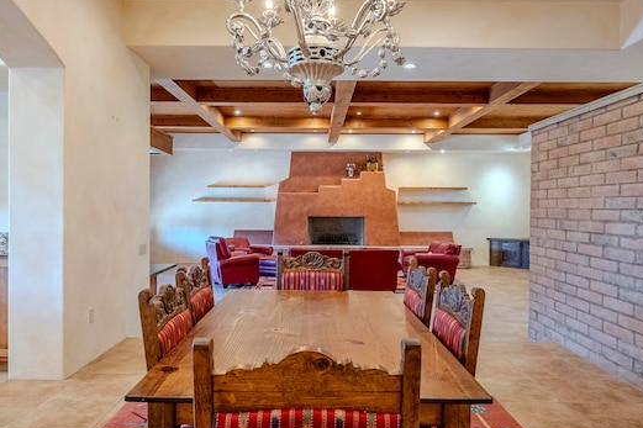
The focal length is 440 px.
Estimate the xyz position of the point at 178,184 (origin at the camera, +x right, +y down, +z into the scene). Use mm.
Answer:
(-3410, -706, 10427)

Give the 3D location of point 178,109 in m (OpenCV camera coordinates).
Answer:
(-2.09, -1.53, 6.39)

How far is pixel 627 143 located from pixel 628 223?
59 centimetres

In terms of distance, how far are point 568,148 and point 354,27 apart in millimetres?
2733

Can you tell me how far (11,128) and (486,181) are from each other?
9.68 m

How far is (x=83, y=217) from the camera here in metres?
3.12

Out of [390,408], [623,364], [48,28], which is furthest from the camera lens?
[623,364]

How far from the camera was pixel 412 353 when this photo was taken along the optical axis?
34.2 inches

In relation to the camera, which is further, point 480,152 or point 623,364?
point 480,152

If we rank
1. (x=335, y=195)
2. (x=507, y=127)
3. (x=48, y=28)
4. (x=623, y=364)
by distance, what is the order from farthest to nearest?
(x=335, y=195)
(x=507, y=127)
(x=623, y=364)
(x=48, y=28)

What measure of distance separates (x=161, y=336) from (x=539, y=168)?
413 centimetres

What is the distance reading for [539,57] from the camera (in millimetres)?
3801

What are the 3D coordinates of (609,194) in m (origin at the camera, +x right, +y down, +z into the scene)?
(2.23, -0.15, 3.47)

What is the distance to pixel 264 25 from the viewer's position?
227 centimetres

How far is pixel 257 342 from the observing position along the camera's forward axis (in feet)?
5.69

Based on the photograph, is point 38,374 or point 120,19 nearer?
point 38,374

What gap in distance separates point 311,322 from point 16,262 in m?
2.19

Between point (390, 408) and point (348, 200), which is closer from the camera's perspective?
point (390, 408)

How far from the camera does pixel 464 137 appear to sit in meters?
9.00

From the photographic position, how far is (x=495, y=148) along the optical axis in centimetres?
954

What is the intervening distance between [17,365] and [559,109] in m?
7.42

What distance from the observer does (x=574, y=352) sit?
152 inches

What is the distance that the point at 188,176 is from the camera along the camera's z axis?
1042 centimetres
